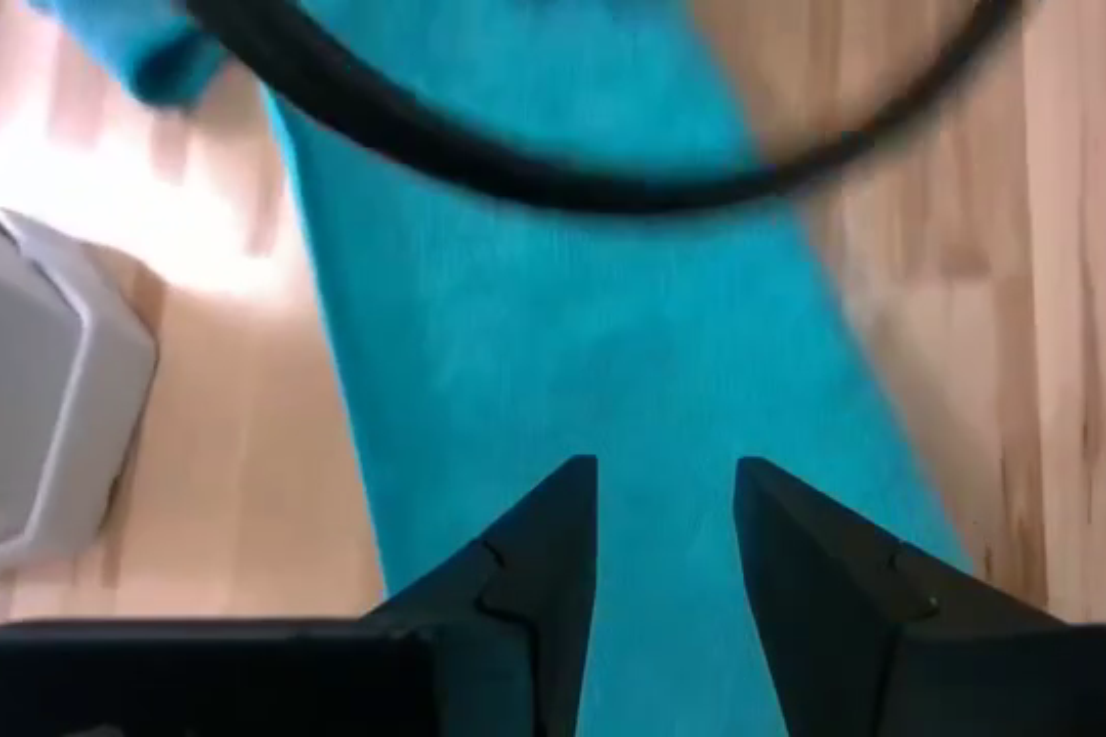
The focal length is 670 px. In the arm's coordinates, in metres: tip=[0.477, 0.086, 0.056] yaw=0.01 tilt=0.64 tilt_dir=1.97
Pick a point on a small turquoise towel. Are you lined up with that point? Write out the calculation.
Small turquoise towel: pixel (551, 336)
Going straight down, the gripper lands at: (727, 504)
Gap right in the image ~ -0.047 m
Gap up in the image ~ 0.047 m
Image right, in the arm's axes = (cos(yaw), sin(yaw)) = (cos(0.01), sin(0.01)) = (1.000, 0.010)
Image up, in the arm's axes = (-sin(yaw), cos(yaw)) = (-0.010, 1.000)
Move = gap right * image right + gap up * image up = -0.047 * (1.000, 0.010) + 0.047 * (-0.010, 1.000) = (-0.047, 0.047) m
Target = tip + move = (0.477, 0.086) + (-0.047, 0.047) = (0.430, 0.133) m
Distance to move = sqrt((-0.047)**2 + 0.047**2) = 0.066 m
Lined up (within 0.02 m)? 0.066 >= 0.02, so no
